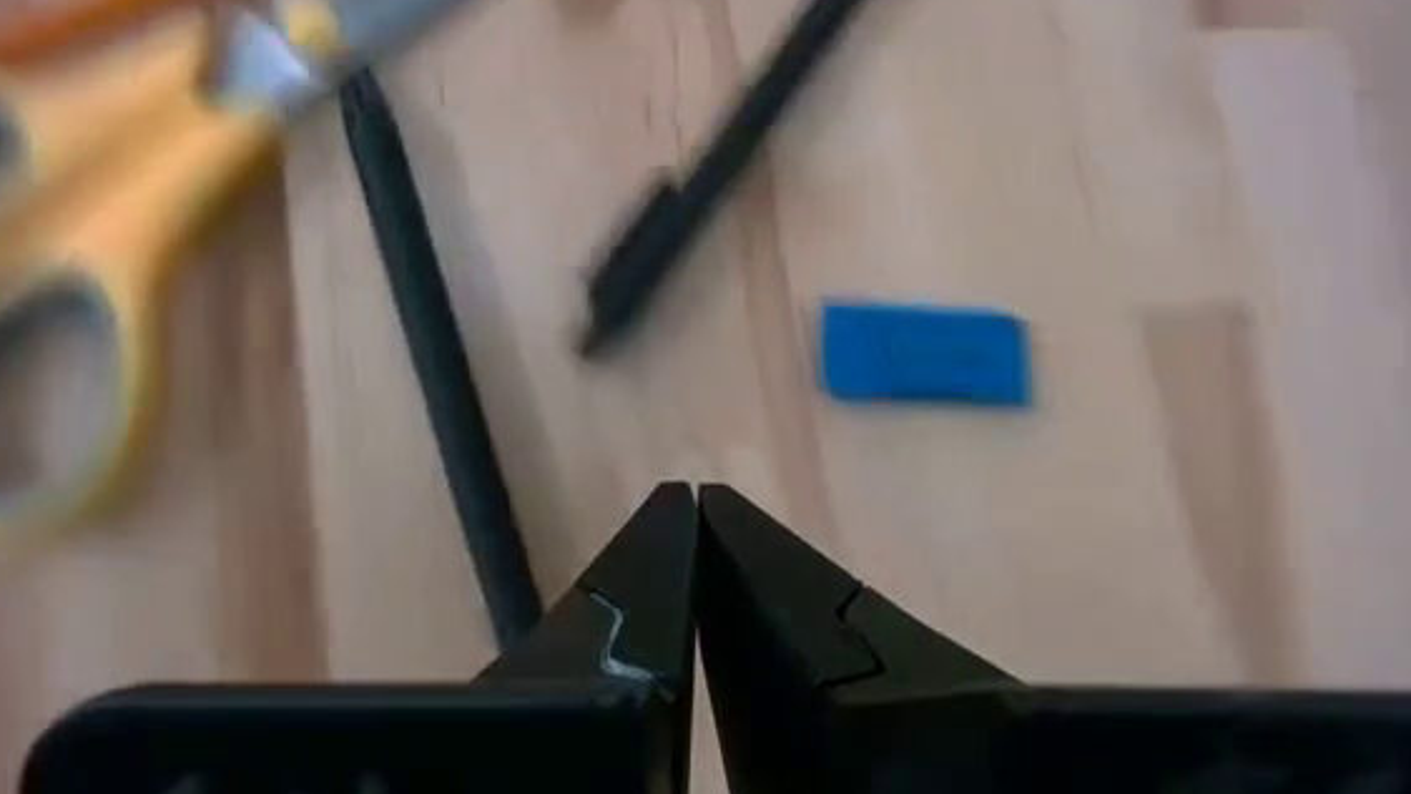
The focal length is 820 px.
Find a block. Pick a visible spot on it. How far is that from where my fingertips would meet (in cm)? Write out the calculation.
Where the fingertips would meet: pixel (711, 526), depth ≈ 11.0 cm
Block: pixel (927, 355), depth ≈ 16.7 cm
Forward = object depth - fingertip depth = 16.7 - 11.0 = 5.7 cm
Right of the fingertips ≈ 5.0 cm
Down from the fingertips ≈ -2.5 cm
Distance = √(forward² + right² + down²) = √(5.7² + 5.0² + (-2.5)²) = 8.0 cm
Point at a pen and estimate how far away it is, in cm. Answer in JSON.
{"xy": [430, 378], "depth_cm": 14.9}
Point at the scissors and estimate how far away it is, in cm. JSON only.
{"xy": [31, 302], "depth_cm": 13.8}
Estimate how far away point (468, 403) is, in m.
0.150
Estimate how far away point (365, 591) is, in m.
0.144
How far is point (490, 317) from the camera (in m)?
0.156
